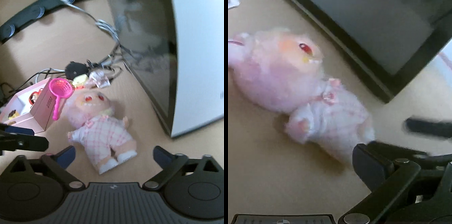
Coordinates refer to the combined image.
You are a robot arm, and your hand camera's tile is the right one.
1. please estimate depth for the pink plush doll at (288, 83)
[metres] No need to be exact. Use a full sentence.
The camera sees the pink plush doll at (288, 83) at a depth of 0.21 m.
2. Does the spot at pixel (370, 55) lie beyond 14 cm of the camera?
yes
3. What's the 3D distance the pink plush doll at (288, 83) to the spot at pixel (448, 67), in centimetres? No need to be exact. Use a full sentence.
As the crow flies, the pink plush doll at (288, 83) to the spot at pixel (448, 67) is 36 cm.
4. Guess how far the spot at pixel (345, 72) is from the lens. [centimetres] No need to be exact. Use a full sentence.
From the viewpoint of this photo, the spot at pixel (345, 72) is 34 cm away.
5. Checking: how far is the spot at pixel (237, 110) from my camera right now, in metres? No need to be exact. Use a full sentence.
From where the picture was taken, the spot at pixel (237, 110) is about 0.23 m away.
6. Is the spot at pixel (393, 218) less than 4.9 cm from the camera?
no
